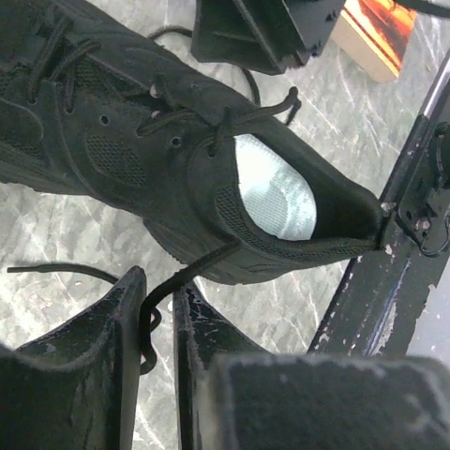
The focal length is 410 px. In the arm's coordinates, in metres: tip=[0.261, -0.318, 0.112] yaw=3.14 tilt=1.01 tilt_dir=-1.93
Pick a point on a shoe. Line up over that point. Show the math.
Shoe: pixel (40, 94)
Going straight down, the gripper lands at: (80, 260)
Offset right in the image ≈ -0.037 m
Offset up in the image ≈ 0.071 m
Image right, in the arm's axes = (cos(yaw), sin(yaw)) = (cos(3.14), sin(3.14)) = (-1.000, 0.002)
Image up, in the arm's axes = (-sin(yaw), cos(yaw)) = (-0.002, -1.000)
Move = offset right * image right + offset up * image up = -0.037 * (-1.000, 0.002) + 0.071 * (-0.002, -1.000) = (0.037, -0.071) m
Goal = tip + move = (0.261, -0.318) + (0.037, -0.071) = (0.298, -0.389) m
Distance to move = sqrt(0.037^2 + (-0.071)^2) = 0.080 m
Lined up to begin with (within 0.02 m)? 0.080 >= 0.02, so no
